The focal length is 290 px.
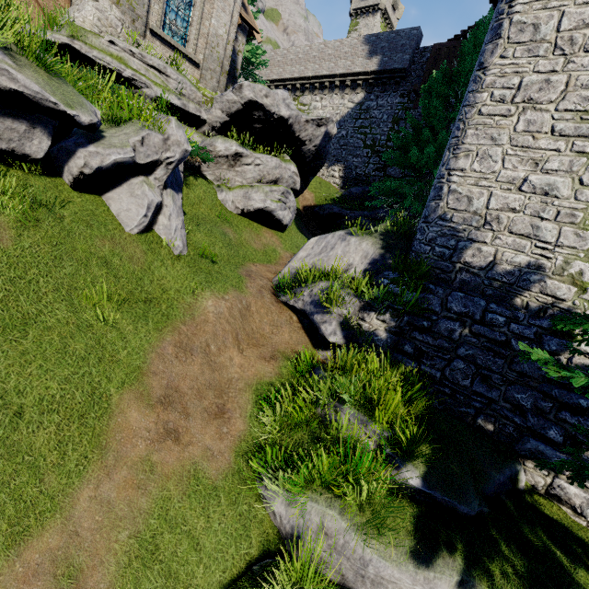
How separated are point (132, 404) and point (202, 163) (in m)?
10.3

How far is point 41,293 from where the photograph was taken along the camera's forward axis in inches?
184

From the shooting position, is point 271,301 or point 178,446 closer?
point 178,446

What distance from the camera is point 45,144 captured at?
5.43 m

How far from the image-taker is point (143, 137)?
6.43m

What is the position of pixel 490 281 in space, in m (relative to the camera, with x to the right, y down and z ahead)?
(4.51, -0.31, 6.77)

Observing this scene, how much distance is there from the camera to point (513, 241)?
6.52 meters

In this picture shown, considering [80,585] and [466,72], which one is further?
[466,72]

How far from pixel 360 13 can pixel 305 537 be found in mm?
64294

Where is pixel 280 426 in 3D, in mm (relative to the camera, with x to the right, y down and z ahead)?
(-276, 2557, 5703)

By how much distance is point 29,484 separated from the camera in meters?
3.39

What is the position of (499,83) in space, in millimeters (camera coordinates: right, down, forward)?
(4609, -4754, 6629)

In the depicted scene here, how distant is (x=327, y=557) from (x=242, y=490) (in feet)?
4.98

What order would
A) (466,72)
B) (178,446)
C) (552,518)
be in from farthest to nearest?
1. (466,72)
2. (552,518)
3. (178,446)

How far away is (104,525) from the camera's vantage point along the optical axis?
11.8ft

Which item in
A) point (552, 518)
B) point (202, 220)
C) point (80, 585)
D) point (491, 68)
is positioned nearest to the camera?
point (80, 585)

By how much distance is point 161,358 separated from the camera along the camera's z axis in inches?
212

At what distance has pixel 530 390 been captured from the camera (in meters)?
5.88

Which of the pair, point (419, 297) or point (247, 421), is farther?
point (419, 297)

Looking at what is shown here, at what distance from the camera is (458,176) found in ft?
23.4

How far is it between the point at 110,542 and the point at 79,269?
13.7 ft

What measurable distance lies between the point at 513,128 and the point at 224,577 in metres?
9.74

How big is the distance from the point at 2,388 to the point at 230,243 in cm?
709
